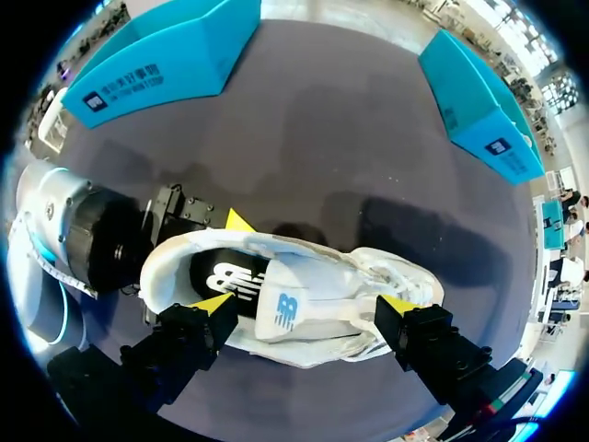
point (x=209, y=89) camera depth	203 millimetres
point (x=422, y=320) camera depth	64 millimetres
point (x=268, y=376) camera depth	185 millimetres
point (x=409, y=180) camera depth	243 millimetres
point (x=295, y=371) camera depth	190 millimetres
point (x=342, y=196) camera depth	225 millimetres
